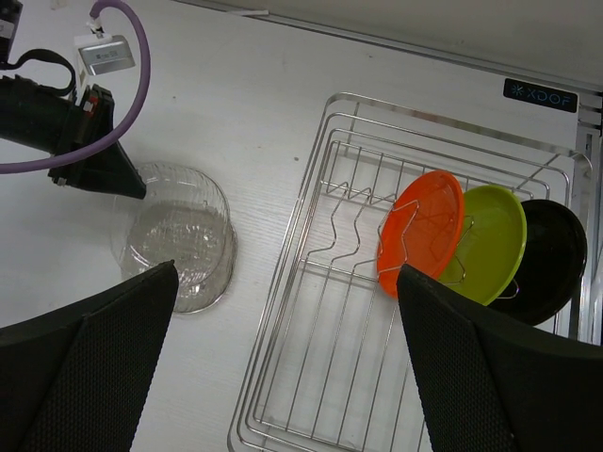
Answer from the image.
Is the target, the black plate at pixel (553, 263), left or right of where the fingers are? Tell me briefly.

Right, that's it.

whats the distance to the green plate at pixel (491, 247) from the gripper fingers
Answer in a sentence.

The fingertips are 31 cm from the green plate at pixel (491, 247).

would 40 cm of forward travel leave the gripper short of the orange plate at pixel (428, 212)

nope

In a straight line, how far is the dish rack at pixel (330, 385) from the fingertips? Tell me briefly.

About 35 cm from the dish rack at pixel (330, 385).

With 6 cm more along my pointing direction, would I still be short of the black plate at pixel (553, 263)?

yep

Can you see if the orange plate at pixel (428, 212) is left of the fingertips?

nope

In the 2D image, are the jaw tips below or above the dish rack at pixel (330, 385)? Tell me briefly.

In the 2D image, the jaw tips are above the dish rack at pixel (330, 385).

